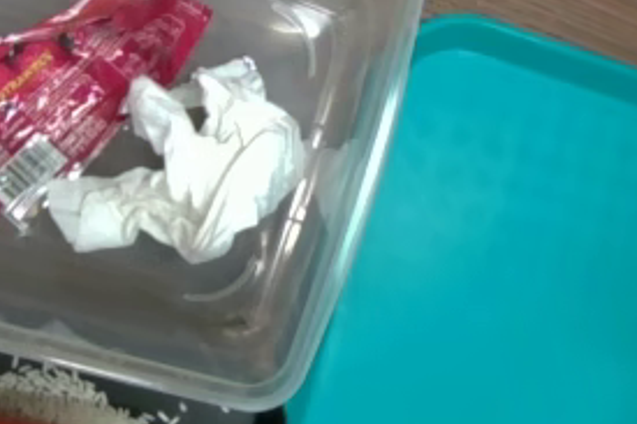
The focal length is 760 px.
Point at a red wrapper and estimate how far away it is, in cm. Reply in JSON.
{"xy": [5, 123], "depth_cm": 32.2}
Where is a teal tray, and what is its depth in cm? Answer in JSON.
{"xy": [628, 232], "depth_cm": 40.1}
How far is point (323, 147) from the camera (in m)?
0.360
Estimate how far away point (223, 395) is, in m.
0.269
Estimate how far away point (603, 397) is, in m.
0.404
